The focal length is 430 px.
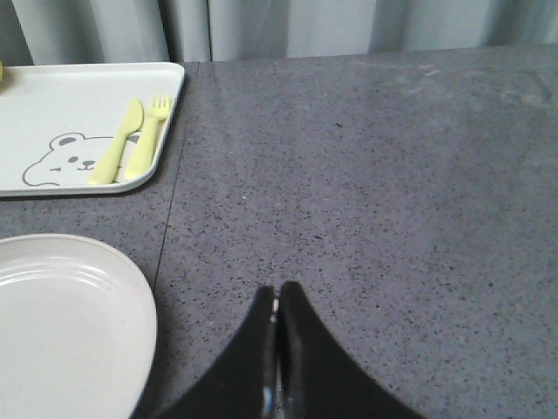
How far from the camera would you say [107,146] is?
443 millimetres

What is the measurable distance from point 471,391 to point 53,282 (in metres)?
0.285

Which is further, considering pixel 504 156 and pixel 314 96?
pixel 314 96

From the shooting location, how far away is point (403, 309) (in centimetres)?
29.1

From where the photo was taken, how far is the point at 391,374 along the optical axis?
257 millimetres

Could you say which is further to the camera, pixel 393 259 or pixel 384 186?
pixel 384 186

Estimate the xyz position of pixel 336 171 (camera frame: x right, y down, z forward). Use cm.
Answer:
(5.7, -2.6, 40.8)

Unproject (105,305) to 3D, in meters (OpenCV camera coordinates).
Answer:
(-0.118, 0.073, 0.299)

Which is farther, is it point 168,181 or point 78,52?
point 78,52

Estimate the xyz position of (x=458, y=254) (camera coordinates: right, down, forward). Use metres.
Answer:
(0.138, 0.042, 0.327)

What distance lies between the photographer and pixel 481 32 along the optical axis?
2.060 ft

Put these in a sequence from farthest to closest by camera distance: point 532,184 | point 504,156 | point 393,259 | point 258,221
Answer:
point 504,156
point 532,184
point 258,221
point 393,259

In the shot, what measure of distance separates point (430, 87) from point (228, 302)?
1.270ft

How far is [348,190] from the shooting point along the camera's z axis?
386 mm

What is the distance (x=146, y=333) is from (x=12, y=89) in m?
0.435

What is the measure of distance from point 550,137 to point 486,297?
0.240 metres

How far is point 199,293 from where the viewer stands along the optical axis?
0.999 ft

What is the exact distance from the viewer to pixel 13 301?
0.996 feet

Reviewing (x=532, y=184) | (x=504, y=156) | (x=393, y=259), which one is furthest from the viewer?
(x=504, y=156)

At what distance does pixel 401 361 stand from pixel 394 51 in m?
0.519

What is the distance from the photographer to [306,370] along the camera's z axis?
2.90 inches

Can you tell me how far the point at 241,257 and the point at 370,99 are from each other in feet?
0.932

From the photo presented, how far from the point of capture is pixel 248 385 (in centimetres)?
6.9
